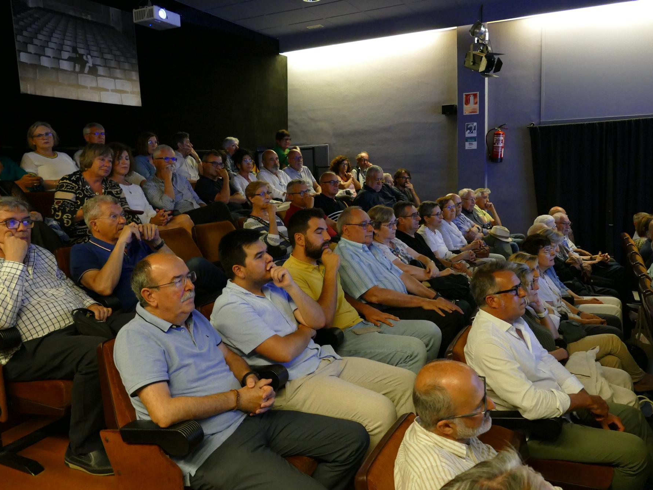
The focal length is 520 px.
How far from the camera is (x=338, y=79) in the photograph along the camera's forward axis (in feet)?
29.1

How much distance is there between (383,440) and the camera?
1.51 m

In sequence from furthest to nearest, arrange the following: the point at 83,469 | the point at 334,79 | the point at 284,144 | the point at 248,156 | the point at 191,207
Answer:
the point at 334,79 → the point at 284,144 → the point at 248,156 → the point at 191,207 → the point at 83,469

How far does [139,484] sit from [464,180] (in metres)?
7.17

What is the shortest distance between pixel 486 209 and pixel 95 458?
258 inches

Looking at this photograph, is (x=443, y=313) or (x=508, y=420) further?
(x=443, y=313)

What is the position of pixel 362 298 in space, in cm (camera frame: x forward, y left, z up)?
(311, -22, -32)

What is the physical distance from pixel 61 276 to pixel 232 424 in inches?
51.7

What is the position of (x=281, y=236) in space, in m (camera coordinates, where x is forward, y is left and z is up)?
(4.06, 0.35, 0.06)

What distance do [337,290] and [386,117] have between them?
6.44 metres

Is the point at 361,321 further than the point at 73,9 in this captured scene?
No

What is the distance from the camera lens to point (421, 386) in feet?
4.71

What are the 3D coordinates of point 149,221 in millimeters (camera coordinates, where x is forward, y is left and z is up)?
(3815, 1306, 176)

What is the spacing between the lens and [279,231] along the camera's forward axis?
421 cm

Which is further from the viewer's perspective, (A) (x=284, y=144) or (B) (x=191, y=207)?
(A) (x=284, y=144)

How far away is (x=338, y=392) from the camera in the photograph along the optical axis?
2.08 meters

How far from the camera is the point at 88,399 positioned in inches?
85.7

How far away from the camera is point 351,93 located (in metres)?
8.80

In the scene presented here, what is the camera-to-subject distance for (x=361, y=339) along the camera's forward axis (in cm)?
271

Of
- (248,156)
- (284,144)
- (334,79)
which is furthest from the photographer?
(334,79)

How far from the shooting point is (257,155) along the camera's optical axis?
8.22 meters

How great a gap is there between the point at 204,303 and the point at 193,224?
4.15 feet

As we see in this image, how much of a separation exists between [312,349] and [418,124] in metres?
6.73
